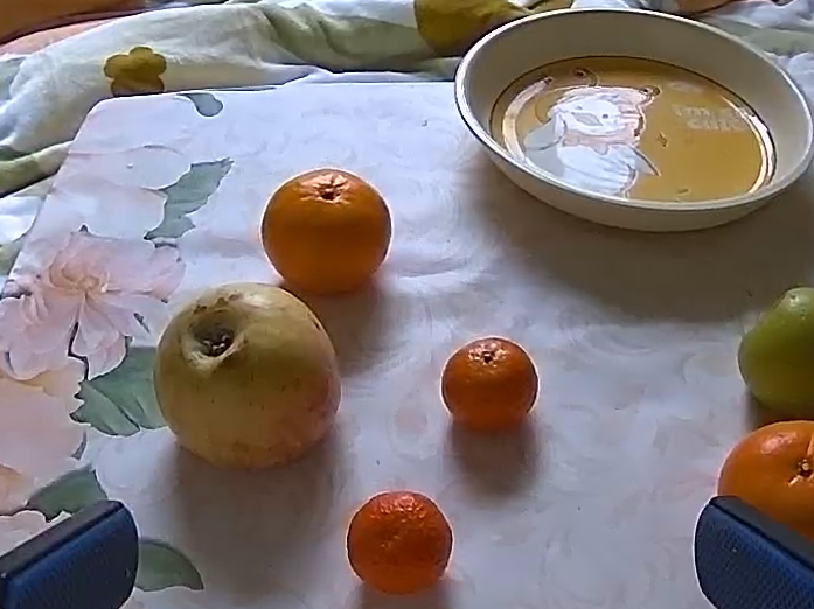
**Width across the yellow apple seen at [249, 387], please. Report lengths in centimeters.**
7 centimeters.

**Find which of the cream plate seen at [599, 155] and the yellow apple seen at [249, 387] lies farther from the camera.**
The cream plate.

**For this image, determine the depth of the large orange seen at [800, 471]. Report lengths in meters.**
0.27 meters.

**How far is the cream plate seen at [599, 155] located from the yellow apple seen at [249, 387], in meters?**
0.24 meters.

